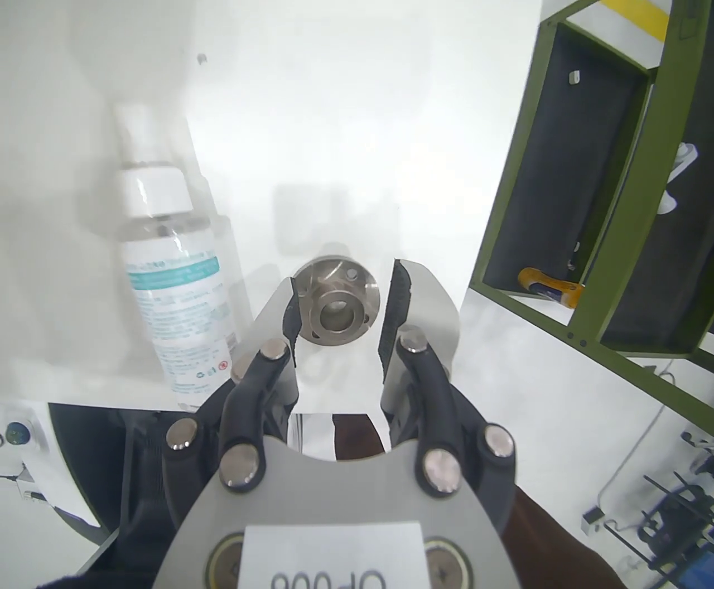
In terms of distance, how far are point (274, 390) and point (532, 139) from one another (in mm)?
833

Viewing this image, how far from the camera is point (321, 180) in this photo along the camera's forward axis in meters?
0.141

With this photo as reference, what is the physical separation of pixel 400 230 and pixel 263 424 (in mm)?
122

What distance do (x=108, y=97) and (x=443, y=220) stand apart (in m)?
0.180

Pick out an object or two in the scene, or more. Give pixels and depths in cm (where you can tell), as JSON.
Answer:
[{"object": "white cap", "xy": [156, 192], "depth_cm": 11.5}, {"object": "round metal ring", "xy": [336, 307]}]

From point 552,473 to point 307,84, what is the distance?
7.025 feet

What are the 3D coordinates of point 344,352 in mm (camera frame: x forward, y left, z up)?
(179, 0, -45)

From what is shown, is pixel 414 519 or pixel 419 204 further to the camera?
pixel 419 204

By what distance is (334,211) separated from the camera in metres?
0.147

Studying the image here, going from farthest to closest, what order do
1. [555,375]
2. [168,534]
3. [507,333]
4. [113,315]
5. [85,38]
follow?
[555,375], [507,333], [168,534], [113,315], [85,38]

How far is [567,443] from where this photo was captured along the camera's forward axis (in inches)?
52.36

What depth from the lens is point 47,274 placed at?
0.454 feet

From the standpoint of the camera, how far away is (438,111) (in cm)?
13.5

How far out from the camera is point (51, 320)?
0.147m

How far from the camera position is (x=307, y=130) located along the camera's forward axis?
132mm

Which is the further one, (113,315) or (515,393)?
(515,393)

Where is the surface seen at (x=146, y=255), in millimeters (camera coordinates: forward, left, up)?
(113, 84, 13)

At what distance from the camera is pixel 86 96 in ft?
0.374
